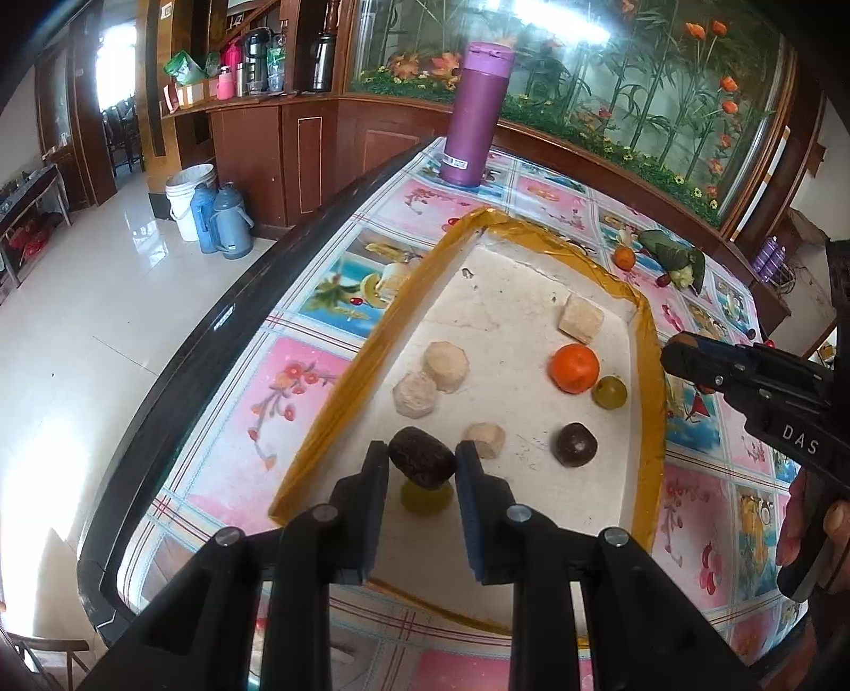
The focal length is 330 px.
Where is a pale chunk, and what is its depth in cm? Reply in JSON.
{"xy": [444, 363], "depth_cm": 19.7}
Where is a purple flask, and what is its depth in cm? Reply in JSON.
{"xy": [467, 164], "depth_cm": 37.8}
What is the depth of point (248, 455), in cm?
16.0
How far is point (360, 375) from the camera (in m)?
0.160
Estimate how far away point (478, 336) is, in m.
0.235
